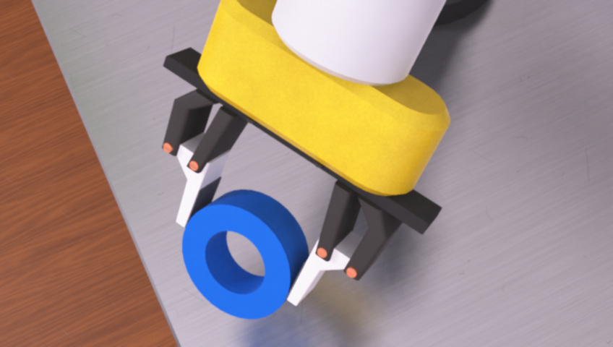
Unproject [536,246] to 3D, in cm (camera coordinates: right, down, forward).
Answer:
(15.1, 4.8, 52.2)

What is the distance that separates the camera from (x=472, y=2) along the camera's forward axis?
0.563 meters

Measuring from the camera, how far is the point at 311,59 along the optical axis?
28.7 centimetres

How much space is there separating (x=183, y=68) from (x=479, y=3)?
30.5cm

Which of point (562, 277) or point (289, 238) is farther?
point (562, 277)

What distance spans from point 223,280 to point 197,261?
1.5 centimetres

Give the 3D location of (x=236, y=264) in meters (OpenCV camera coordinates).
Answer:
(-0.034, 0.045, 0.387)

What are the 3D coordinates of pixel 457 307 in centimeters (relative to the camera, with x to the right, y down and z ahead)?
(9.7, 8.6, 50.9)

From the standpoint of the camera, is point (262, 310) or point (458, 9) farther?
point (458, 9)

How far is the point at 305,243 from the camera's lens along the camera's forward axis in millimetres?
363

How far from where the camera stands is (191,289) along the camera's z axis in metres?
0.515

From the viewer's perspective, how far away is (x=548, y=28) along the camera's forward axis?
578 mm

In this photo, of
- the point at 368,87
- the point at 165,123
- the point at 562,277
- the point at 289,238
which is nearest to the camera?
the point at 368,87

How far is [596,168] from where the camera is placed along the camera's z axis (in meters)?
0.540

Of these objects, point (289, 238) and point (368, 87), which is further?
point (289, 238)

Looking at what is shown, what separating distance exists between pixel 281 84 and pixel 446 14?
0.288 m

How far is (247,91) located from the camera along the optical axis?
1.037 feet

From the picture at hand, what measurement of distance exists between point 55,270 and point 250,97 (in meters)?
1.109

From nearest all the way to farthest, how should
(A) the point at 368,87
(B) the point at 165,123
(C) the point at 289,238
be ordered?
(A) the point at 368,87
(C) the point at 289,238
(B) the point at 165,123

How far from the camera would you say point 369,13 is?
274 mm

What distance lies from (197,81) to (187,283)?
21.3cm

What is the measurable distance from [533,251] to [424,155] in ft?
0.811

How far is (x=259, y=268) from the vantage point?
51.9cm
